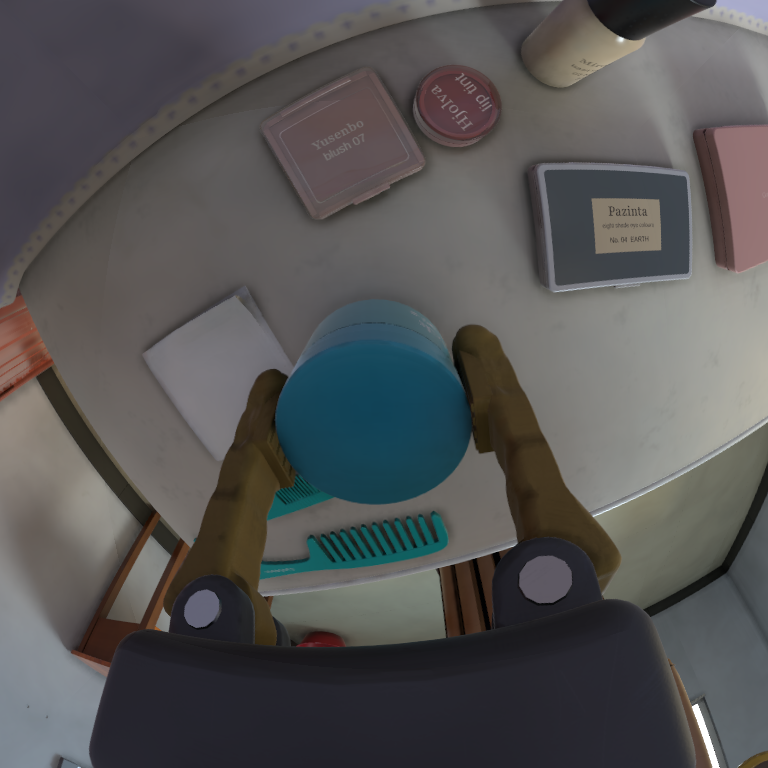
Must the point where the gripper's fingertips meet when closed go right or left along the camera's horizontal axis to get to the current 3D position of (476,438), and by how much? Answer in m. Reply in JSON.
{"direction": "right", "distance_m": 0.031}

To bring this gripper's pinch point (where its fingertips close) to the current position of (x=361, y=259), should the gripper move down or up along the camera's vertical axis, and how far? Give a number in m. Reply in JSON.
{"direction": "up", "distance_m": 0.060}

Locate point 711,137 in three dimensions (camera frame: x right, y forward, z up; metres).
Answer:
(0.185, 0.110, 0.139)

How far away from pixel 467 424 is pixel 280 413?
0.055 meters

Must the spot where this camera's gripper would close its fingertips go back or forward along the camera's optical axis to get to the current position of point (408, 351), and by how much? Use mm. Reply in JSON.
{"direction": "back", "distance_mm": 41}

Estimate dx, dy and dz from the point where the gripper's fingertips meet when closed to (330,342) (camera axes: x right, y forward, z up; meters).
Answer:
(-0.012, -0.036, 0.011)

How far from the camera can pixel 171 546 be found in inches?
53.49

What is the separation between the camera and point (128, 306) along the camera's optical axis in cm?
17.7

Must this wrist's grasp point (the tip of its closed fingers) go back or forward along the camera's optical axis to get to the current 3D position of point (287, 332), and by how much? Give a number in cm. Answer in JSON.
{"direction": "forward", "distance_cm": 5.0}

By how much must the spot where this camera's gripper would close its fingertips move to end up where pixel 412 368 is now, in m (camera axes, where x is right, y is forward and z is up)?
(0.011, -0.038, 0.004)

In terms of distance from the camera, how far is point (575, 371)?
0.640 feet

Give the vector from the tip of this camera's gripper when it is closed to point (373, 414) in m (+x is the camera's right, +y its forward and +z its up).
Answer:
(0.000, -0.032, -0.009)

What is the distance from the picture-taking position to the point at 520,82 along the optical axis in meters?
0.125

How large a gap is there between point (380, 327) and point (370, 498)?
0.057m

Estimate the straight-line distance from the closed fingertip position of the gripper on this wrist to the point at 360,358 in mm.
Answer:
40

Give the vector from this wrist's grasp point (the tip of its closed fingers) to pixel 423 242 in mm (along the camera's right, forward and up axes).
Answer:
(22, 29, 68)

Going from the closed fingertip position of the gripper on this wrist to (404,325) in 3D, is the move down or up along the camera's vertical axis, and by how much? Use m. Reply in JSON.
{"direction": "up", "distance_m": 0.018}

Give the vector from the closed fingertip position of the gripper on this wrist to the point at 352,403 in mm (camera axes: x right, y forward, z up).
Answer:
(-6, -33, -6)

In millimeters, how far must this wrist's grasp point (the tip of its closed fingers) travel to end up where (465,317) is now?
73

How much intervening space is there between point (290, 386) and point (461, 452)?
56mm
